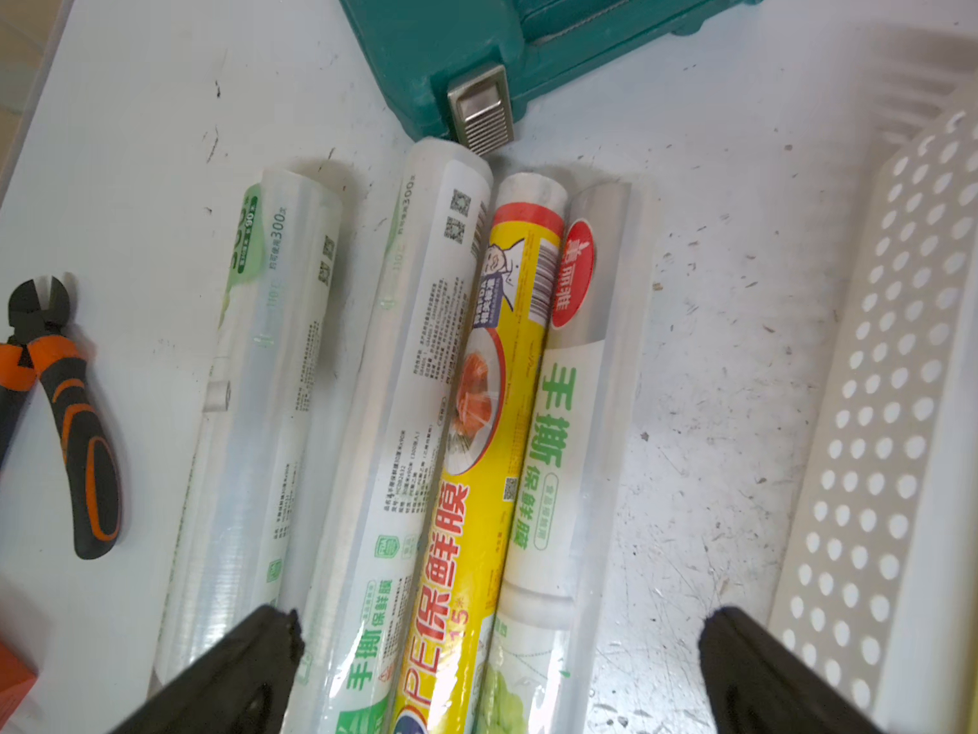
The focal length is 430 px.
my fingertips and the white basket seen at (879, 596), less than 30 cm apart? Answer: Yep
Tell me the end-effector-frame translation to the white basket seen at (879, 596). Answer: Right by 14.2 cm, down by 5.1 cm and forward by 4.7 cm
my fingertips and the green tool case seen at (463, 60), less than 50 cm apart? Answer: Yep
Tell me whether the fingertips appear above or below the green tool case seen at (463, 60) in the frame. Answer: Below
